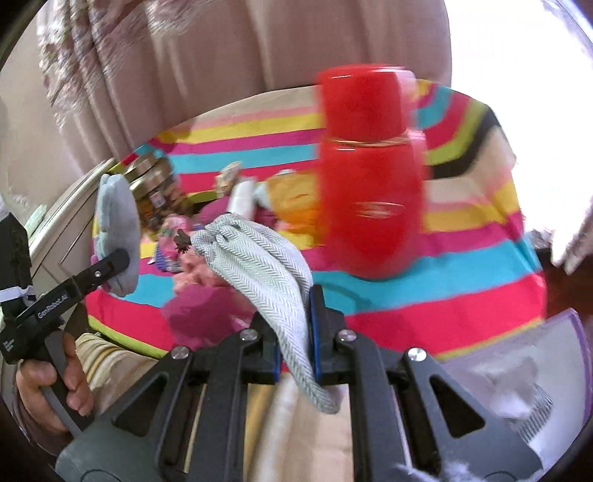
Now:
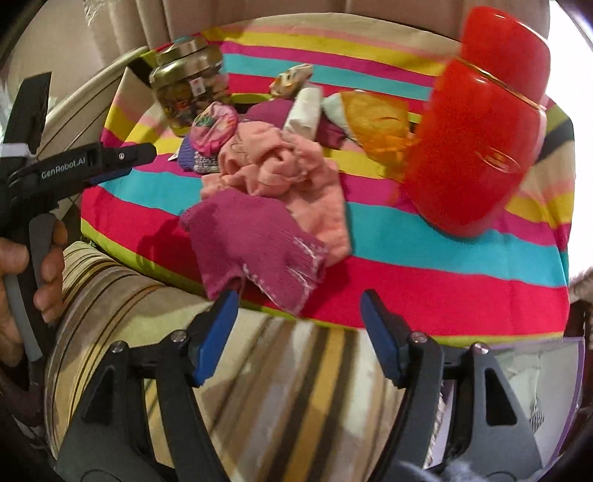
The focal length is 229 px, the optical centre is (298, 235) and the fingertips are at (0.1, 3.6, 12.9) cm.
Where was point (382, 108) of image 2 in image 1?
[300, 185]
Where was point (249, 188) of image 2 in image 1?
[204, 282]
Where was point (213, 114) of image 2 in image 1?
[171, 225]
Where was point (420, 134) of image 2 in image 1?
[321, 206]
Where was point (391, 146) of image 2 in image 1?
[306, 221]
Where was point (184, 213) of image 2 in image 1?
[164, 306]
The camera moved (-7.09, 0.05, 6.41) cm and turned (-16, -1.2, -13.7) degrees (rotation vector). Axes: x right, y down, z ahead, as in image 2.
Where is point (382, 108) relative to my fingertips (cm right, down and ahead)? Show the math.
In image 1: (300, 185)
Lens distortion: too large to triangulate
Estimated depth ≈ 25.8 cm
Right of the camera ≈ 11.3 cm
Down from the camera ≈ -17.1 cm
From the fingertips = (right, down, depth) − fingertips = (11.3, -17.1, 25.8) − (0.1, 3.6, 12.9) = (11.2, -20.7, 12.9) cm
Between the fingers? no
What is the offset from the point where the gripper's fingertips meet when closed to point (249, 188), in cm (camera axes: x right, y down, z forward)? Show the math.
In image 1: (204, 282)
Lens distortion: too large to triangulate
Estimated depth ≈ 22.9 cm
Right of the camera ≈ -5.1 cm
Down from the camera ≈ -4.9 cm
From the fingertips = (right, down, depth) − fingertips = (-5.1, -4.9, 22.9) − (0.1, 3.6, 12.9) = (-5.2, -8.5, 10.0) cm
Between the fingers? no
